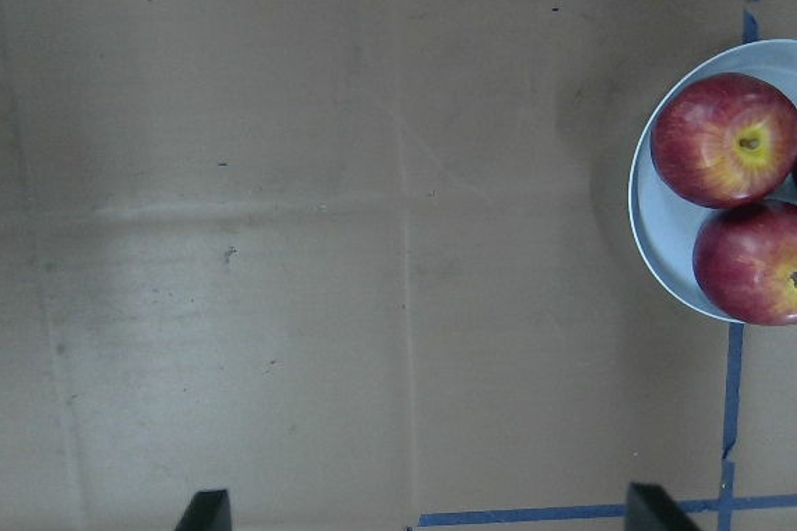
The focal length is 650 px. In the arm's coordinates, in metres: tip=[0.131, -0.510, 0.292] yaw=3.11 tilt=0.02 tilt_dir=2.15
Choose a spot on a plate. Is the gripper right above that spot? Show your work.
Plate: at (666, 223)
Spot straight below the gripper: (392, 304)
Error right in the picture ≈ 0.184 m
Error up in the picture ≈ 0.053 m
Picture right, in the arm's axes = (cos(yaw), sin(yaw)) = (cos(3.11), sin(3.11)) = (-1.000, 0.032)
Picture up, in the arm's axes = (-sin(yaw), cos(yaw)) = (-0.032, -1.000)
Move = error right × picture right + error up × picture up = 0.184 × (-1.000, 0.032) + 0.053 × (-0.032, -1.000) = (-0.186, -0.047) m
Goal = tip + move = (0.131, -0.510) + (-0.186, -0.047) = (-0.055, -0.557) m
Length of the move = √((-0.186)² + (-0.047)²) = 0.192 m
Lined up (within 0.02 m)? 0.192 ≥ 0.02, so no
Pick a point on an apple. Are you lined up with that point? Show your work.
Apple: at (728, 135)
Spot straight below the gripper: (392, 304)
Error right in the picture ≈ 0.188 m
Error up in the picture ≈ 0.105 m
Picture right, in the arm's axes = (cos(yaw), sin(yaw)) = (cos(3.11), sin(3.11)) = (-1.000, 0.032)
Picture up, in the arm's axes = (-sin(yaw), cos(yaw)) = (-0.032, -1.000)
Move = error right × picture right + error up × picture up = 0.188 × (-1.000, 0.032) + 0.105 × (-0.032, -1.000) = (-0.191, -0.099) m
Goal = tip + move = (0.131, -0.510) + (-0.191, -0.099) = (-0.060, -0.609) m
Length of the move = √((-0.191)² + (-0.099)²) = 0.215 m
Lined up (within 0.02 m)? 0.215 ≥ 0.02, so no
